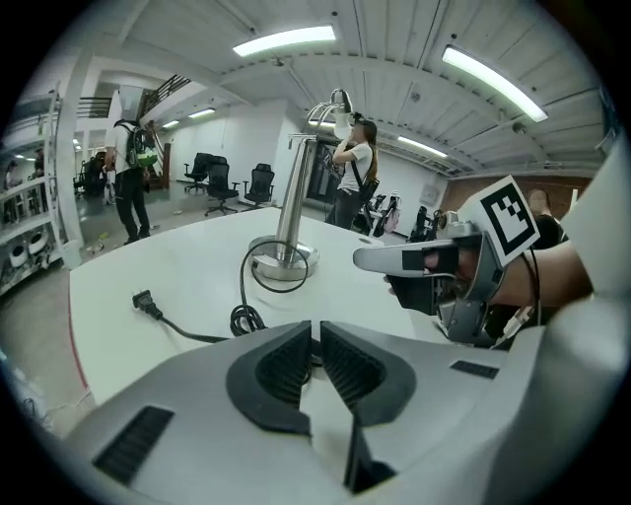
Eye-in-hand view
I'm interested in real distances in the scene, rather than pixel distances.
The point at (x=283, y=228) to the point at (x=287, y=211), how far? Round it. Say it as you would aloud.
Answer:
three centimetres
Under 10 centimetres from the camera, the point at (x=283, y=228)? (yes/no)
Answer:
no
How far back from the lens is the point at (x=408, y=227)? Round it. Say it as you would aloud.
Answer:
four hundred twenty-nine centimetres
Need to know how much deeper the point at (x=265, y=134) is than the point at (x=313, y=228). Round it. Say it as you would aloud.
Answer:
two hundred twenty-two centimetres
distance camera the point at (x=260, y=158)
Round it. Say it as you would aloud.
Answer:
three hundred four centimetres
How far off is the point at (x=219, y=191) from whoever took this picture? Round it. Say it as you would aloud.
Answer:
two hundred forty-five centimetres
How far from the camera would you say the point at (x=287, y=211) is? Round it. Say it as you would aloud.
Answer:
twenty-six centimetres
